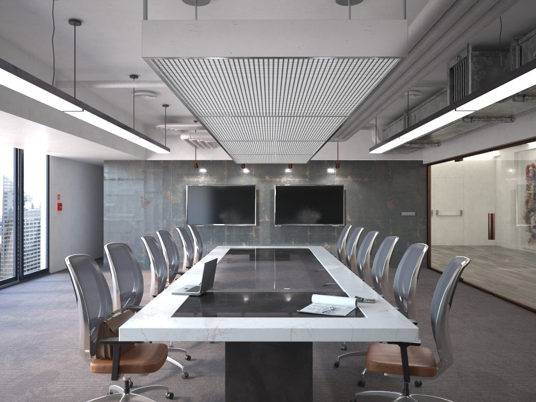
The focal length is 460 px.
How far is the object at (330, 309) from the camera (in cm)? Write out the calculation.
Edge pixels: (322, 312), (336, 307)
True size ~ 11.1 cm
Size in the image = sqrt((336 - 322)**2 + (312 - 307)**2) = 15 px
Distance from the camera = focal length * true size / size in the image = 460 * 11.1 / 15 = 340.4 cm
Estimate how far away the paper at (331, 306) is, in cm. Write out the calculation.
Edge pixels: (298, 311), (356, 299)
True size ~ 44.3 cm
Size in the image = sqrt((356 - 298)**2 + (311 - 299)**2) = 59 px
Distance from the camera = focal length * true size / size in the image = 460 * 44.3 / 59 = 345.4 cm
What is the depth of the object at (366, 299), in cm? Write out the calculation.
Edge pixels: (354, 297), (375, 301)
True size ~ 17.0 cm
Size in the image = sqrt((375 - 354)**2 + (301 - 297)**2) = 21 px
Distance from the camera = focal length * true size / size in the image = 460 * 17.0 / 21 = 372.4 cm
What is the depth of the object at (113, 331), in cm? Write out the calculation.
Edge pixels: (111, 317), (111, 359)
True size ~ 30.5 cm
Size in the image = 359 - 317 = 42 px
Distance from the camera = focal length * true size / size in the image = 460 * 30.5 / 42 = 334.0 cm
